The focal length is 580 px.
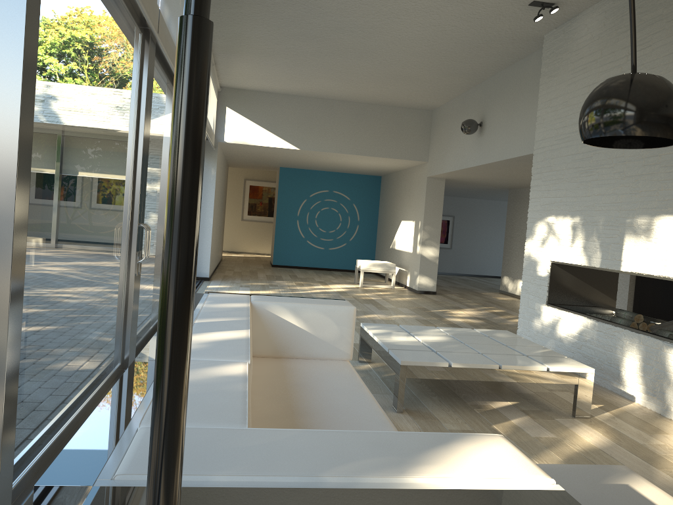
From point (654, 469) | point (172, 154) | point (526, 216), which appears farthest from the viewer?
point (526, 216)

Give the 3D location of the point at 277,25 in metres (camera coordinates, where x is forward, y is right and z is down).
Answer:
(6.00, -0.61, -2.26)

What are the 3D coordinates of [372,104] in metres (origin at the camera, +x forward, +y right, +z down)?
(9.48, 0.59, -2.28)

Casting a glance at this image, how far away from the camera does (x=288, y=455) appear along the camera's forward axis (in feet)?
3.37

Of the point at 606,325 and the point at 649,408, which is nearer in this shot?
the point at 649,408

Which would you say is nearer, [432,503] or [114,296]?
[432,503]

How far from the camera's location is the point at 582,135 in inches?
67.8

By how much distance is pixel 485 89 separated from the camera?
7.47 meters

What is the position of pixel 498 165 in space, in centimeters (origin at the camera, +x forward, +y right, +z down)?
(733, 204, -100)

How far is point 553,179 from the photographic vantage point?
531 cm

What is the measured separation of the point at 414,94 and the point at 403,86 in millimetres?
476

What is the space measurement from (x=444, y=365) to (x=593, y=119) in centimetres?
205

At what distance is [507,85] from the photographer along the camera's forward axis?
6.83m

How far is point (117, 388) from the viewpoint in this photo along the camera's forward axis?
136 cm

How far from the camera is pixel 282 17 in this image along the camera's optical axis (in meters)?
5.75

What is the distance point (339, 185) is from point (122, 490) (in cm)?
1218

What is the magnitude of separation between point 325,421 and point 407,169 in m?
9.24

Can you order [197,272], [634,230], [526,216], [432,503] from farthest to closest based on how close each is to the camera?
[526,216] > [197,272] > [634,230] > [432,503]

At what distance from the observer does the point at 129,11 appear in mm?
2959

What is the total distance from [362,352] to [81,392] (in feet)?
7.76

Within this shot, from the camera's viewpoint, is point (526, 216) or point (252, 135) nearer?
point (252, 135)

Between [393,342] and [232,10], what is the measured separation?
146 inches

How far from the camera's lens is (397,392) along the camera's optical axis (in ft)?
11.1
